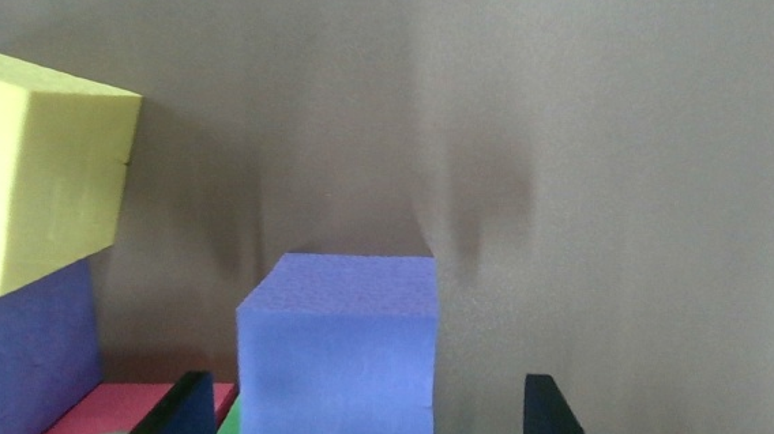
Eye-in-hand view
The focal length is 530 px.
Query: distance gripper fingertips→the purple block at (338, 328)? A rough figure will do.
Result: 4 cm
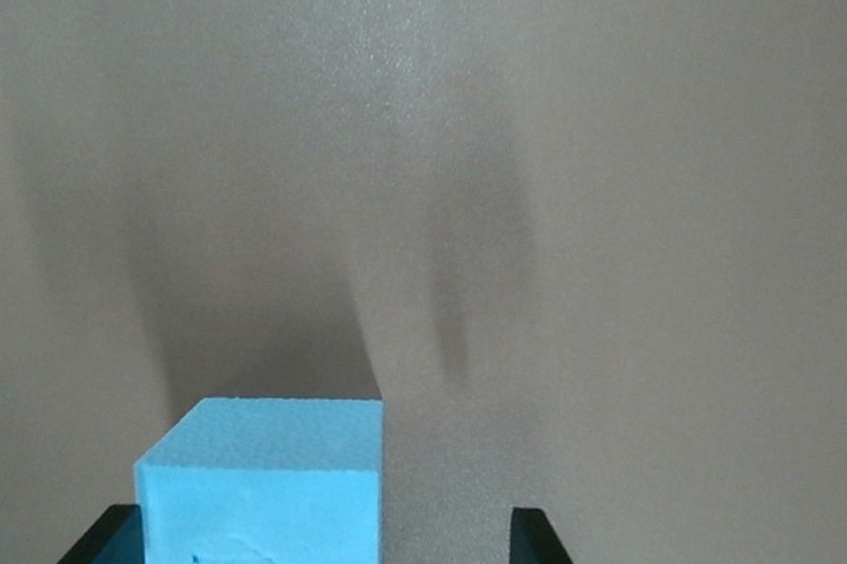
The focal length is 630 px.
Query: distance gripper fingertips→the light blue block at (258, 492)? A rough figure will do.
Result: 3 cm
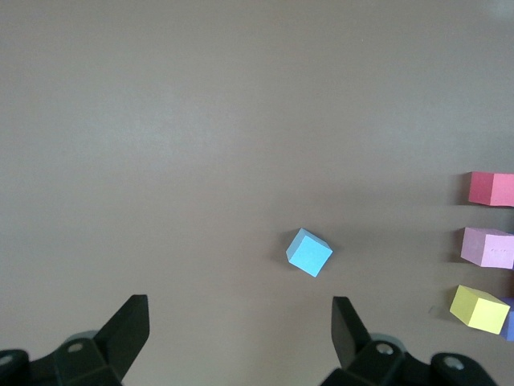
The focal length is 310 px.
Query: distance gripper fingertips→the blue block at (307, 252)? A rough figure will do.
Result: 42 cm
